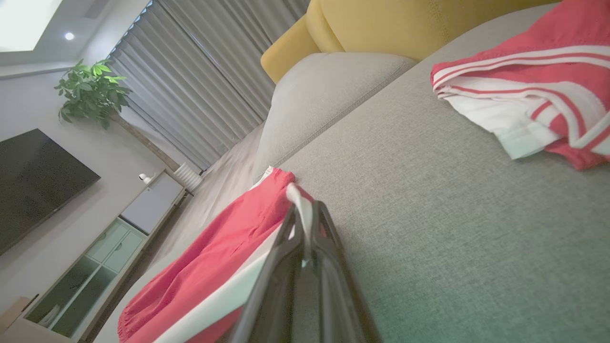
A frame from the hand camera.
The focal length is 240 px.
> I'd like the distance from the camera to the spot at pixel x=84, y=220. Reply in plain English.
The estimated depth of the spot at pixel x=84, y=220 from the camera is 2142 millimetres.
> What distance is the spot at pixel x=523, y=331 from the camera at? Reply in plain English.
From the viewpoint of this photo, the spot at pixel x=523, y=331 is 104 millimetres away.
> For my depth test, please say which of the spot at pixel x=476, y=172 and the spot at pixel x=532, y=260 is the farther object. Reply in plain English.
Between the spot at pixel x=532, y=260 and the spot at pixel x=476, y=172, the one that lies farther from the camera is the spot at pixel x=476, y=172.
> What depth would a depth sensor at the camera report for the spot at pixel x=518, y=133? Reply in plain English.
The range from the camera to the spot at pixel x=518, y=133 is 159 millimetres.
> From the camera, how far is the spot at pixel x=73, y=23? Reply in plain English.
Measured from the camera, the spot at pixel x=73, y=23 is 2523 millimetres away.
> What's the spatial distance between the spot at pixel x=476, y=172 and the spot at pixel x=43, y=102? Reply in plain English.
The estimated distance from the spot at pixel x=43, y=102 to the spot at pixel x=476, y=172 is 3809 millimetres.
